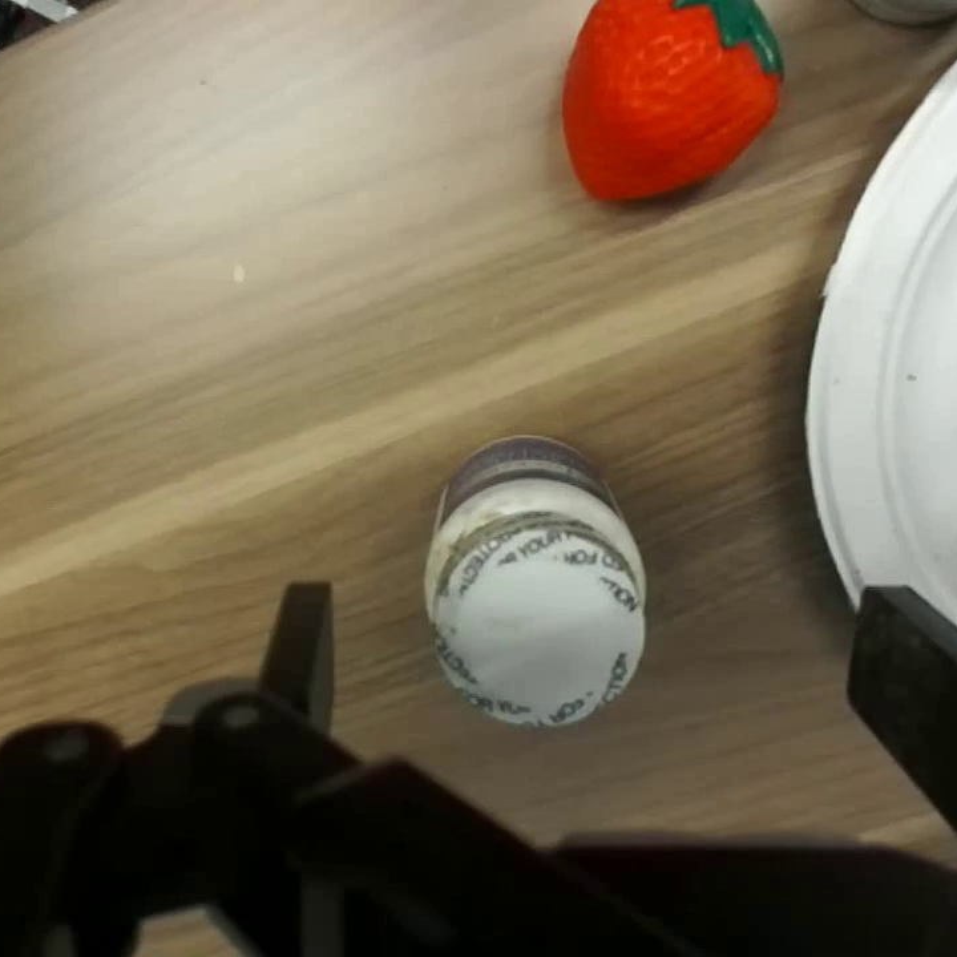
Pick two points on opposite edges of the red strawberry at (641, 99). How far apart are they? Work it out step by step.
Actual span: about 4.4 cm
Opposite edges: (564, 99), (778, 99)
Span in pixels = 778 - 564 = 214 px
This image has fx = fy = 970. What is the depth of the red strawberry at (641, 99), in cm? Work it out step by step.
Distance from the camera = focal length * actual span / span in pixels = 970 * 4.4 / 214 = 19.9 cm
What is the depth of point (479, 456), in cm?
24.8
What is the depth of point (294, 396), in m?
0.261
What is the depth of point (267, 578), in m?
0.273
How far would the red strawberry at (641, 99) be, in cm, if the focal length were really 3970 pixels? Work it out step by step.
Distance from the camera = focal length * actual span / span in pixels = 3970 * 4.4 / 214 = 81.6 cm
